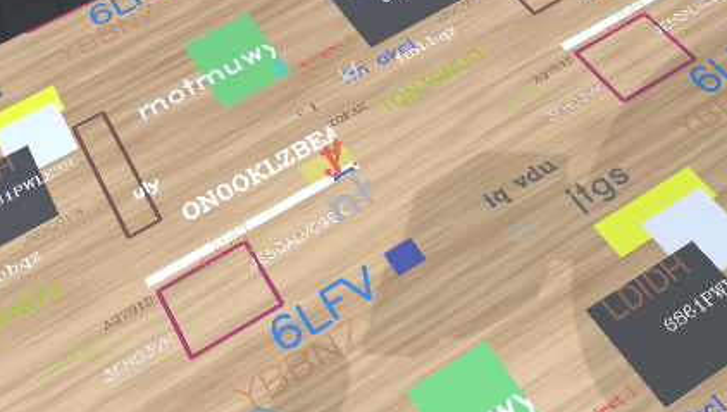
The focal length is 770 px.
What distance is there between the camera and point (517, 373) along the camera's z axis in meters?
0.20

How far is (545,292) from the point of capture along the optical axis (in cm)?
21.2

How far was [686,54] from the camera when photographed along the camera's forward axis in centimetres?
24.7

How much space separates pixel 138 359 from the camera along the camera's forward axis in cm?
22.4

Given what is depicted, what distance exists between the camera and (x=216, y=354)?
22.0cm

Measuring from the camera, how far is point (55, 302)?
9.38 inches
